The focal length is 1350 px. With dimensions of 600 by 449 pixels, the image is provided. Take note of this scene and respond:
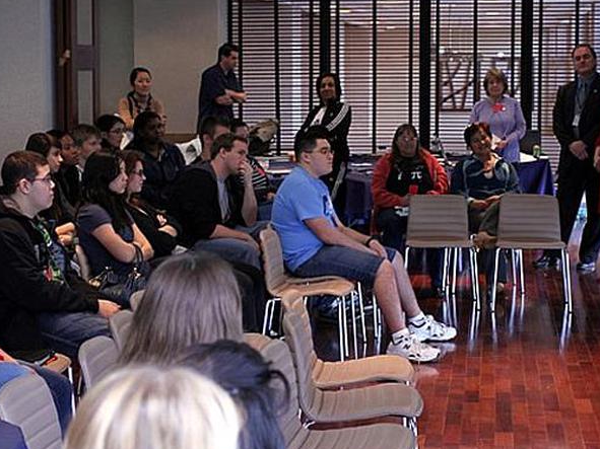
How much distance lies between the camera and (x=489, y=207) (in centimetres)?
1022

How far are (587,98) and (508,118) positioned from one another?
3.26ft

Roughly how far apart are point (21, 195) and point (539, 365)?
343 cm

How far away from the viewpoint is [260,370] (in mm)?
1845

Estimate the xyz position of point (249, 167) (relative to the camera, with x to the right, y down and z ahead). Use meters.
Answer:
(-0.34, -0.39, 9.14)

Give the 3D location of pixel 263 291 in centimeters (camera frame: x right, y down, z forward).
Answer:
(-22, 41, 826)

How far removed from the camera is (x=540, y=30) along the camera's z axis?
1739 centimetres

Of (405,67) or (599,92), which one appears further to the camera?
(405,67)

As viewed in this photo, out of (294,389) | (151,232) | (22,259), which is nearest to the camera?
(294,389)

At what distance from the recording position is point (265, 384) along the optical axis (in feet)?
5.93

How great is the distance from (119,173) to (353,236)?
5.90 feet

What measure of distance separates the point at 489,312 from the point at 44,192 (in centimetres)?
438

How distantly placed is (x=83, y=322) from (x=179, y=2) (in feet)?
37.6

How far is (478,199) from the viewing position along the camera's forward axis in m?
10.5

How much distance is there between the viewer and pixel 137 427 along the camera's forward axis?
57.9 inches

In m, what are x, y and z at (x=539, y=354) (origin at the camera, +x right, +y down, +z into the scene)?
(1.47, 0.80, 8.30)

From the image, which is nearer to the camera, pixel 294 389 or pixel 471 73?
pixel 294 389

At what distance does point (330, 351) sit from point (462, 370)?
35.9 inches

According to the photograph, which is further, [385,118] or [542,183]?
[385,118]

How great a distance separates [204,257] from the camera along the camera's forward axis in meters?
3.79

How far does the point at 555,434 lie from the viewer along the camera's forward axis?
6.46 metres

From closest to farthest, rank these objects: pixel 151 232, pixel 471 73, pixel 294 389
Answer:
pixel 294 389
pixel 151 232
pixel 471 73

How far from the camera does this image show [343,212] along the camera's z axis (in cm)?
1187
